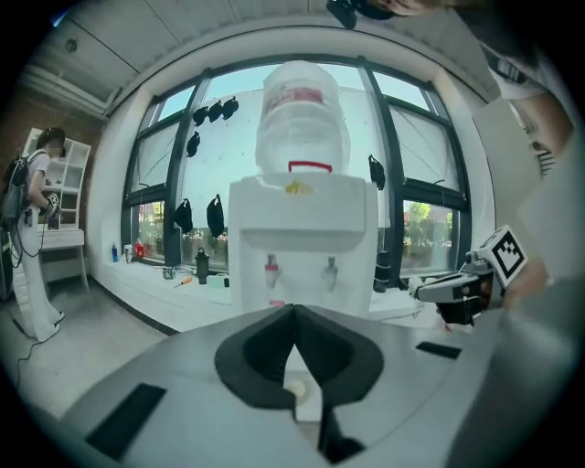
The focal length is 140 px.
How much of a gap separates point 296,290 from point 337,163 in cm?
33.0

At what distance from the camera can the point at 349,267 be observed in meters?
0.258

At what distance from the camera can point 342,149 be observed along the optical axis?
32.4cm

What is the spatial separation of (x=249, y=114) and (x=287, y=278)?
1.276 metres

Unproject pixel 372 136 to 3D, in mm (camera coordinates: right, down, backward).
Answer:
(617, -761, -820)

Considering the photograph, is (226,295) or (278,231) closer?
(278,231)

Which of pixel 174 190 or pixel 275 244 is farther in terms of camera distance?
pixel 174 190

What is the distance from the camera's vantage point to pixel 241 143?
896mm

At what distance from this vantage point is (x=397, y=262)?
0.773 m

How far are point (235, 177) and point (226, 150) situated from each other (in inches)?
10.29

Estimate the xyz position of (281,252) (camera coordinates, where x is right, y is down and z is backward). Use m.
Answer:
(-0.018, 0.033, -0.275)

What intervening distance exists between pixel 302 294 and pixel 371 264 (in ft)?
0.519

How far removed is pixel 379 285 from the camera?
74.4 centimetres

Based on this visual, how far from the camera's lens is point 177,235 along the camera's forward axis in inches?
37.94

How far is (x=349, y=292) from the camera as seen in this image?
26.5 centimetres

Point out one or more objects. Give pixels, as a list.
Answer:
- cup [294,388]

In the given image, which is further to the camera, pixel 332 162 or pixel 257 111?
pixel 257 111

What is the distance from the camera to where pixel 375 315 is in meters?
0.553
